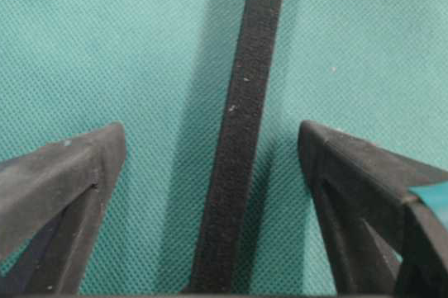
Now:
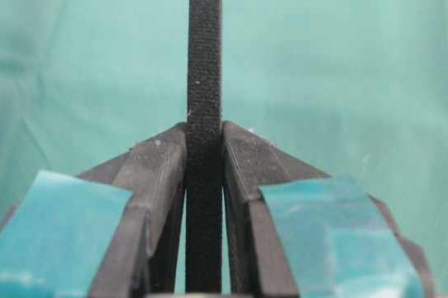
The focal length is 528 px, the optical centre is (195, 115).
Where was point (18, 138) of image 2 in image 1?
out of view
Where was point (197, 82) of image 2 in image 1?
moved
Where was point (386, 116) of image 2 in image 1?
out of view
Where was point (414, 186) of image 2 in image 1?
out of view
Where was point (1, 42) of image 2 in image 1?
out of view
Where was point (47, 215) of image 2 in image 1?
moved
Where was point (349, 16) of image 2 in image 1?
out of view
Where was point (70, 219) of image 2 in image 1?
moved
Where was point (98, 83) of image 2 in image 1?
out of view
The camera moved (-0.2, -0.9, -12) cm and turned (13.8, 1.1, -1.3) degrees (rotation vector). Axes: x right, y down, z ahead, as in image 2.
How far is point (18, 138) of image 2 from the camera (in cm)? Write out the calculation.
Match in image 1: out of view, so can't triangulate
Depth by eye ≈ 29.0 cm
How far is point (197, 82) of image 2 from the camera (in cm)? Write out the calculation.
Match in image 1: it moved, so can't triangulate
Depth by eye ≈ 14.2 cm
